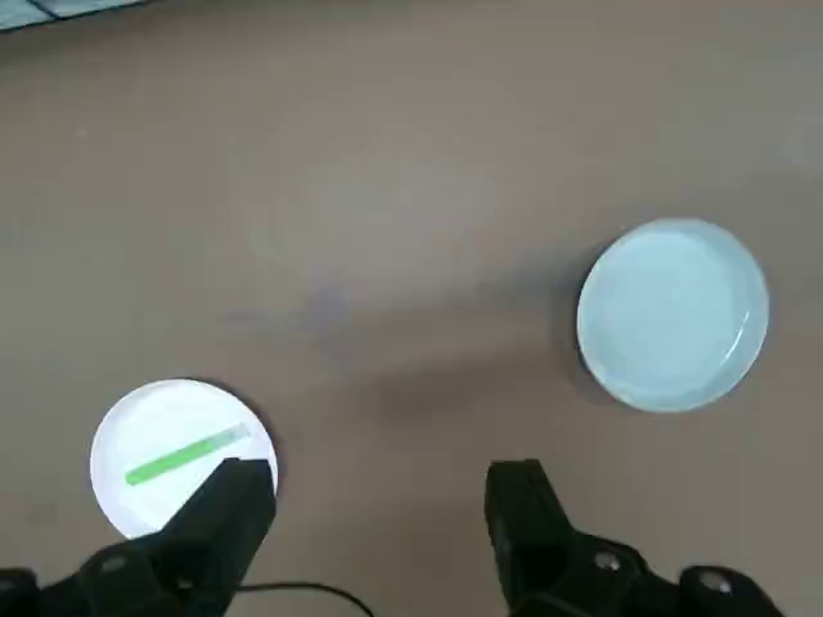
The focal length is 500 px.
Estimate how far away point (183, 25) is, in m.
0.459
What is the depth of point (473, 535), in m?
0.506
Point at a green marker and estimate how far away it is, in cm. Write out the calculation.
Pixel: (188, 455)
Opposite edges: (125, 481), (244, 430)
Apparent size = √((244 − 125)² + (481 − 430)²) = 129 px
Physical size ≈ 13.6 cm
Depth = focal length × physical size ÷ apparent size = 500 × 13.6 ÷ 129 = 52.7 cm
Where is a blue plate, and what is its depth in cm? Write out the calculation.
Pixel: (671, 316)
Opposite edges: (576, 315), (768, 315)
Apparent size = 768 − 576 = 192 px
Physical size ≈ 18.7 cm
Depth = focal length × physical size ÷ apparent size = 500 × 18.7 ÷ 192 = 48.7 cm
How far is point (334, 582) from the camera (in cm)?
51.3
